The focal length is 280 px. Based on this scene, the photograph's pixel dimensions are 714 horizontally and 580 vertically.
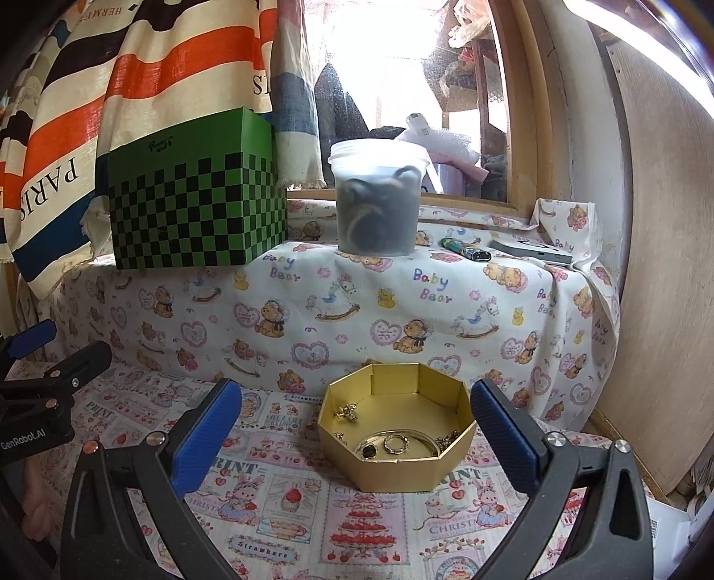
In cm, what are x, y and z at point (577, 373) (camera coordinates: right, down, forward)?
(28.6, 9.5, 26.1)

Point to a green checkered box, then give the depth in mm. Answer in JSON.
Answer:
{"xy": [197, 201], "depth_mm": 191}

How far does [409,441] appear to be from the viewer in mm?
210

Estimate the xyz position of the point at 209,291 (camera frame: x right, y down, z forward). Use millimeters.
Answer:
(-145, -10, 242)

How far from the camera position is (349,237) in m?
0.249

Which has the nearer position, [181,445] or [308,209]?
[181,445]

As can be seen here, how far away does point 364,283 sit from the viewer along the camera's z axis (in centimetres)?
23.5

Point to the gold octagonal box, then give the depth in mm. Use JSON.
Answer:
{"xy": [395, 435], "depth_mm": 216}

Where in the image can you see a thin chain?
(449,441)

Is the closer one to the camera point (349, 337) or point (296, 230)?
point (349, 337)

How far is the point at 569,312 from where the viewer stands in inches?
8.99

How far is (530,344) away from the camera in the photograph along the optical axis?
24.9cm

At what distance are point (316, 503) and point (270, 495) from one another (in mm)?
34

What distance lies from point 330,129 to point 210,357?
0.550 meters

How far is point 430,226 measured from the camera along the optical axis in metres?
0.322

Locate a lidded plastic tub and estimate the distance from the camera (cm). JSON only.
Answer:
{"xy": [379, 196], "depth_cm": 22.6}

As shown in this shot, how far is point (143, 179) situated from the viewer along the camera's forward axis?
7.08 inches

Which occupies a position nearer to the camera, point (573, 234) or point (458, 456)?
point (458, 456)

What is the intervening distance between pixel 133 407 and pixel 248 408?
13.9cm

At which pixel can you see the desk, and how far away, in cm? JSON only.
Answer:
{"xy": [313, 504], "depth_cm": 15.1}

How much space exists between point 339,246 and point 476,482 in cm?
24.4

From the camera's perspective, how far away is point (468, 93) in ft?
2.444
